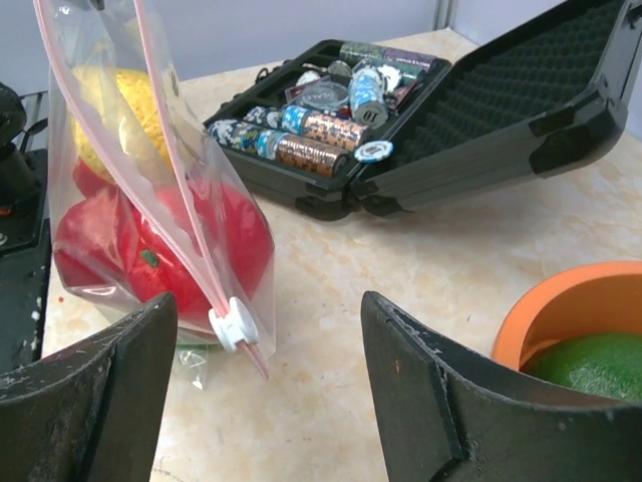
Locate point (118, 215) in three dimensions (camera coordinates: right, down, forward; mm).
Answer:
(-105, -13, 217)

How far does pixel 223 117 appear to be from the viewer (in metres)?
0.525

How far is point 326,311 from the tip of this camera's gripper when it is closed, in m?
0.245

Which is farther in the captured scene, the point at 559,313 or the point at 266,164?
the point at 266,164

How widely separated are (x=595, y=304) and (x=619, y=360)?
0.085 feet

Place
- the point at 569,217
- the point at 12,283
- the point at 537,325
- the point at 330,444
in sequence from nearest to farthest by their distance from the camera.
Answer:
the point at 537,325
the point at 330,444
the point at 12,283
the point at 569,217

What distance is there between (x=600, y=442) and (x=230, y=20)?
83.0cm

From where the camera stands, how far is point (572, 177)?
1.699 ft

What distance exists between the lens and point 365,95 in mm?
503

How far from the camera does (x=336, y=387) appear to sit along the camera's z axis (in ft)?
1.107

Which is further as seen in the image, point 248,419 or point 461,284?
point 461,284

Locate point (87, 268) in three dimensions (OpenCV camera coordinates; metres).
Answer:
(-0.129, 0.015, 0.229)

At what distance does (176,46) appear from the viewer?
0.741 m

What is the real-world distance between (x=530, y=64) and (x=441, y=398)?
0.496 metres

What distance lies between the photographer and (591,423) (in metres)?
0.046

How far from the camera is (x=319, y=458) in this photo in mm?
301

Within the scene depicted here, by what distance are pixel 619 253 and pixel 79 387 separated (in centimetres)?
48.7

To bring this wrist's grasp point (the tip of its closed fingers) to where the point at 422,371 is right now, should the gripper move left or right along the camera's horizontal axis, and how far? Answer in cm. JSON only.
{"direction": "right", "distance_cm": 3.8}

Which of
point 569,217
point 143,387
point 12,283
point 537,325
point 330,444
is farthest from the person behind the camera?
point 569,217

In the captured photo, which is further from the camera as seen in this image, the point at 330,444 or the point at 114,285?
the point at 330,444

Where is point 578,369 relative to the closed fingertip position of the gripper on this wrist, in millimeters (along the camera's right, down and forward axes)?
(122, 31, 37)

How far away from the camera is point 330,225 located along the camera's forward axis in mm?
467

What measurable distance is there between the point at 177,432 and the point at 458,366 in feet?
0.933

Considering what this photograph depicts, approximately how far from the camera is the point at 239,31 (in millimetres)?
766

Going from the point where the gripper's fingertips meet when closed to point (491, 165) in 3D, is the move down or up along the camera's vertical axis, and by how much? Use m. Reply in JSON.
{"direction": "up", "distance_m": 0.076}

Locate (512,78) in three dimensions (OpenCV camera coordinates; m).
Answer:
(0.204, -0.174, 0.486)

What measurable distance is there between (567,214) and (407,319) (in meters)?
0.426
